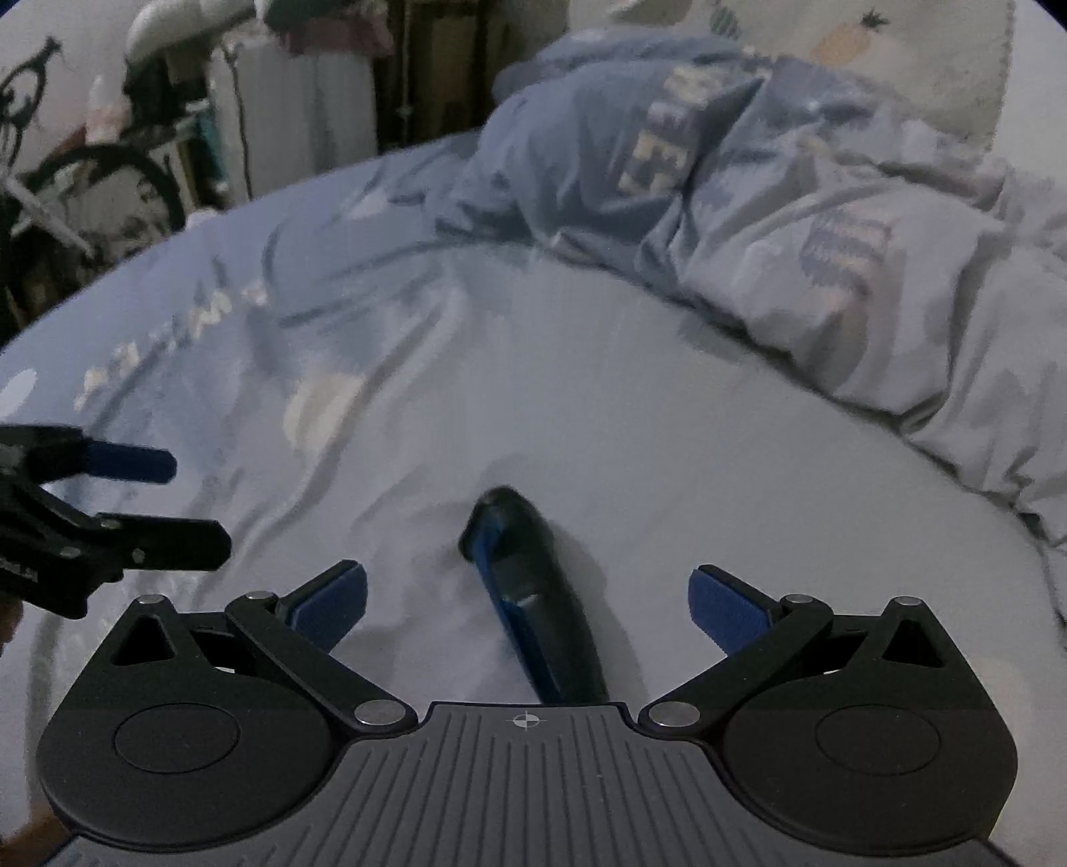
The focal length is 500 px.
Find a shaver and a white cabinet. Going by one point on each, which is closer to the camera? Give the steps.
Shaver: pixel (533, 600), depth ≈ 25.4 cm
White cabinet: pixel (300, 113), depth ≈ 81.9 cm
Comparison: 25.4 < 81.9
Closer to the camera: shaver
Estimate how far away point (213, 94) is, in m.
0.790
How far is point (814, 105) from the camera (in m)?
0.548
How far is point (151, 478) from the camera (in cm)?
20.6
